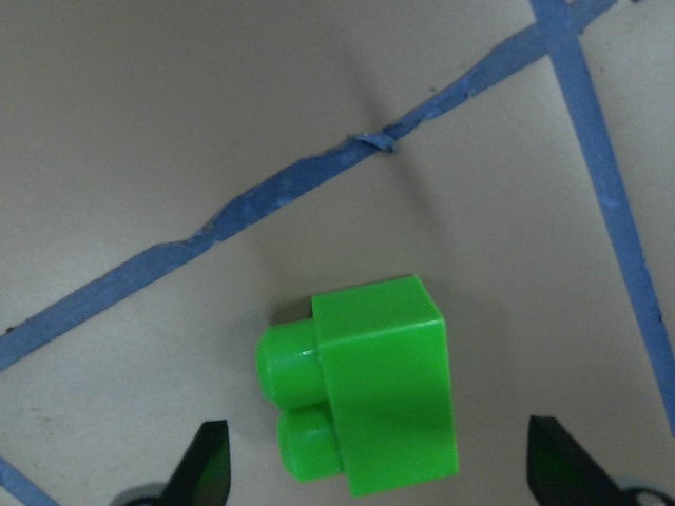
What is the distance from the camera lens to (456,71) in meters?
0.147

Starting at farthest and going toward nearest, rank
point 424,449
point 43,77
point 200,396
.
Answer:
point 200,396 > point 424,449 > point 43,77

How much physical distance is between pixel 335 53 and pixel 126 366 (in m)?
0.125

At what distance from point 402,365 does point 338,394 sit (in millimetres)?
21

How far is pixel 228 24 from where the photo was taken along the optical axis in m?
0.134

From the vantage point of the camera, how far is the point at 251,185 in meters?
0.152

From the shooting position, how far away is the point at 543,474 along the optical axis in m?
0.134

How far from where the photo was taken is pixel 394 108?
148 millimetres

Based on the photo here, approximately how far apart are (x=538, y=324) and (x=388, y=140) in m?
0.092

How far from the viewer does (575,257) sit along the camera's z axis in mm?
176

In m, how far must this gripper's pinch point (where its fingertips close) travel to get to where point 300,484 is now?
0.063

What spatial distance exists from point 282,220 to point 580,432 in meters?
0.158

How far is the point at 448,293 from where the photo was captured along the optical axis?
0.575ft

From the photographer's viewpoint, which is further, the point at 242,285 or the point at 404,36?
the point at 242,285

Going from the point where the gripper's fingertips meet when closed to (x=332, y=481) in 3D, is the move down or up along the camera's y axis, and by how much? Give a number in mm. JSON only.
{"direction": "down", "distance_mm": 37}

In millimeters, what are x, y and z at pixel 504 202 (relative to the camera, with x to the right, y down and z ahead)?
(55, -17, 165)

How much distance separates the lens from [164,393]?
0.177 meters

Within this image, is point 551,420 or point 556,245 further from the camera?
point 556,245

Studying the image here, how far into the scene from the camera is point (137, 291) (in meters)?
0.160

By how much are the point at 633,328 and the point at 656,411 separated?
4.8 centimetres

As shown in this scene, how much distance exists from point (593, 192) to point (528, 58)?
0.170 ft

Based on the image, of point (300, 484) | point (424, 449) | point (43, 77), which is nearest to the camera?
point (43, 77)

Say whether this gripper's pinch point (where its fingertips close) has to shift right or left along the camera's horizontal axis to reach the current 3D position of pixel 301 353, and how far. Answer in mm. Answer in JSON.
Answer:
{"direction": "left", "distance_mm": 23}

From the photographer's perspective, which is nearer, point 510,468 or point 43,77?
point 43,77

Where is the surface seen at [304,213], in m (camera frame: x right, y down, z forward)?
(-0.011, -0.013, 0.157)

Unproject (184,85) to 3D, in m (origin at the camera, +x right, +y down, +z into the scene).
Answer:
(-0.044, -0.047, 0.139)

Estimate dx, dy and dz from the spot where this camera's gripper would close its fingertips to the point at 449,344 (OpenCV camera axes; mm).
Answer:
(29, -24, 23)
